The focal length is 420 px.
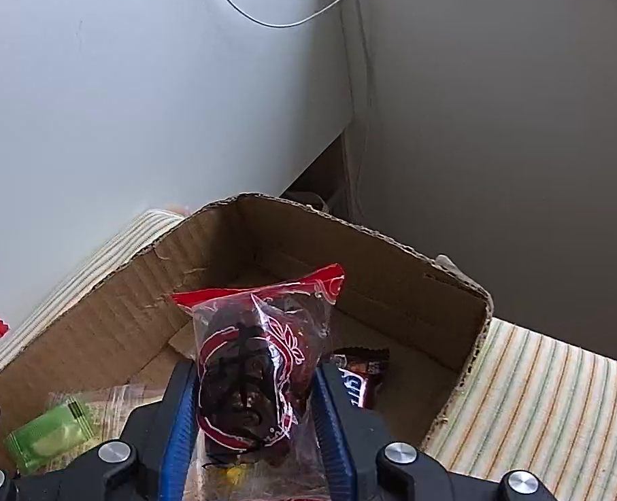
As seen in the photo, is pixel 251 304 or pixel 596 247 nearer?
pixel 251 304

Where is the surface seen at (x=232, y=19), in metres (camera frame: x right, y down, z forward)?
(-0.073, -0.248, 0.393)

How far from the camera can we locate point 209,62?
0.388m

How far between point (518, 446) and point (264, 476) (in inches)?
5.79

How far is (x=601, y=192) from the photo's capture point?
51.1 cm

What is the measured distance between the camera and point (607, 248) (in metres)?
0.554

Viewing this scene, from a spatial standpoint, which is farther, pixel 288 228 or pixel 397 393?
pixel 288 228

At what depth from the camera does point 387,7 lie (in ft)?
1.734

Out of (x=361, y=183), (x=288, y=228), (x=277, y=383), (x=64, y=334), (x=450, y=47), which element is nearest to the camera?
(x=277, y=383)

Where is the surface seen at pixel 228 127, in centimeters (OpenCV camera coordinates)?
(-8.5, -13.6, 44.2)

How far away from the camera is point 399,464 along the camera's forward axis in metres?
0.074

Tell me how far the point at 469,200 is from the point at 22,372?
664 mm

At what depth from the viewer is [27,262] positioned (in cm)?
27.6

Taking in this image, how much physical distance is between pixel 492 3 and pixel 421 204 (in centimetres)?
37.8

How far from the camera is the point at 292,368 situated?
0.347ft

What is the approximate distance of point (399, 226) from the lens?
0.789 m

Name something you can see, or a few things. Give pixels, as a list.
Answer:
- white cable (281, 26)
- striped cloth (610, 436)

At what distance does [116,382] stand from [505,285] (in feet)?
2.303
